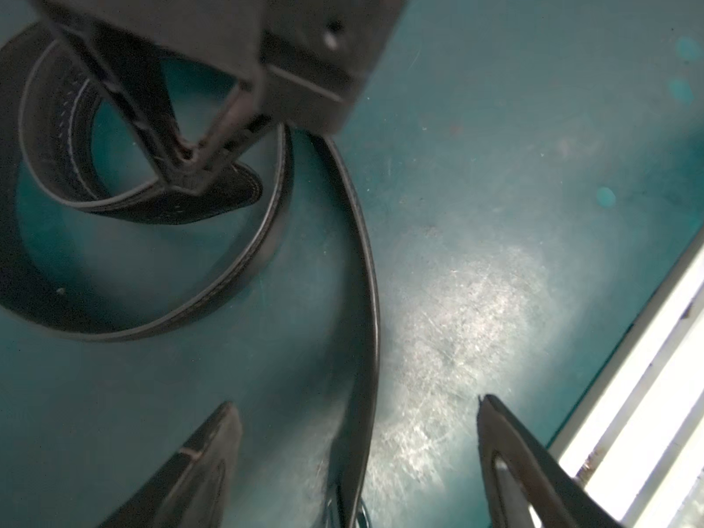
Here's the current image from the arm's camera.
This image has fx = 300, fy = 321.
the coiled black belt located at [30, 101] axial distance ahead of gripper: 3.9 in
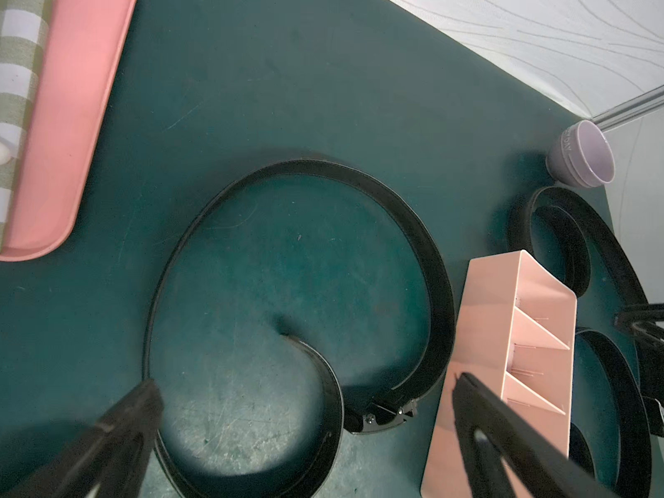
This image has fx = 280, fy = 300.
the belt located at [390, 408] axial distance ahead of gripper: 4.6 in
